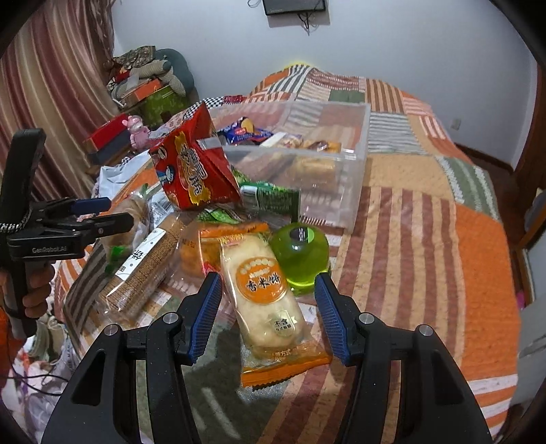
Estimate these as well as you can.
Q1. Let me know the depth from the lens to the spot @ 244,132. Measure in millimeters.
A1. 270

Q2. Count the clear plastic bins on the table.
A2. One.

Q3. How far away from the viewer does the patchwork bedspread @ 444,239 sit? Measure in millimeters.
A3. 152

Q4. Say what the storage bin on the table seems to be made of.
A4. It seems to be made of clear plastic.

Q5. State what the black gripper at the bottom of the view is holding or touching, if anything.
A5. The gripper isn't clearly holding anything; its jaws are open on either side of an orange and white packet.

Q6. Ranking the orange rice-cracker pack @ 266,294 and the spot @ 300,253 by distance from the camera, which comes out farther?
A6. spot @ 300,253

